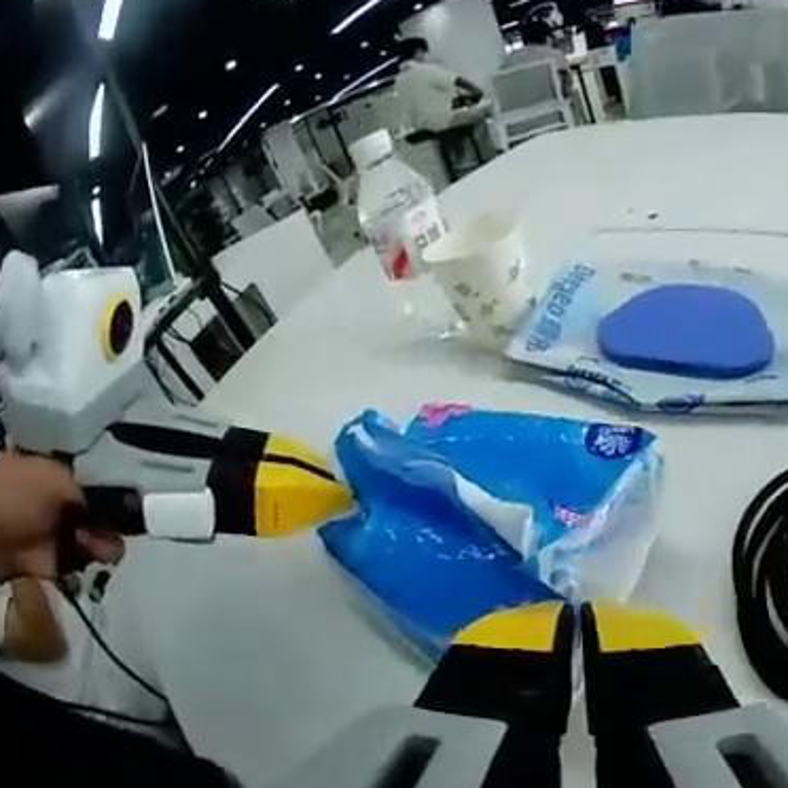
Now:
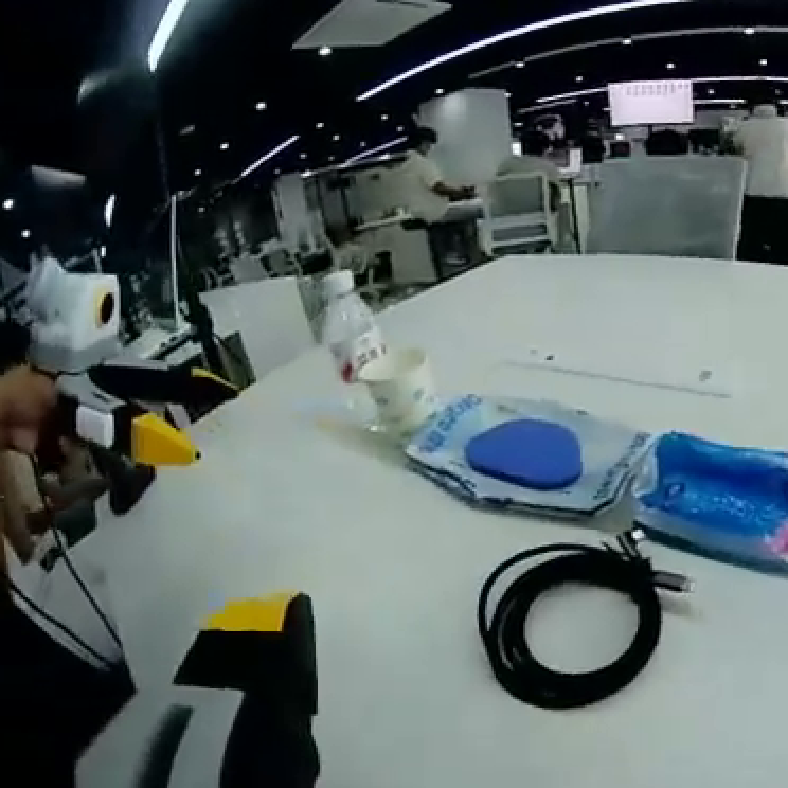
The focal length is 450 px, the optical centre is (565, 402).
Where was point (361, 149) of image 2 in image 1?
[346, 82]
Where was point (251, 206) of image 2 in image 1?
[243, 168]
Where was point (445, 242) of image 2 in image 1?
[456, 148]
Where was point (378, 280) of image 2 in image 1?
hidden
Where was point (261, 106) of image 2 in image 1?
[232, 65]
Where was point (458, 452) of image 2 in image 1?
[587, 342]
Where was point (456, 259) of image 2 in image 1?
[470, 163]
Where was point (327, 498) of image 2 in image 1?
hidden
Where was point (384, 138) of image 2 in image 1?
[369, 66]
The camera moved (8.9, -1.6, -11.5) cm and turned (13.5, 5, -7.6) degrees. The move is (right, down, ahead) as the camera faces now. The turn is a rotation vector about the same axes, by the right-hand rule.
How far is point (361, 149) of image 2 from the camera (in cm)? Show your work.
Match in image 1: (346, 82)
Lens distortion: too large to triangulate
Depth ≈ 487.5 cm
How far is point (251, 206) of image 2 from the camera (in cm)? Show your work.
Match in image 1: (243, 168)
Lens distortion: too large to triangulate
Depth ≈ 433.2 cm
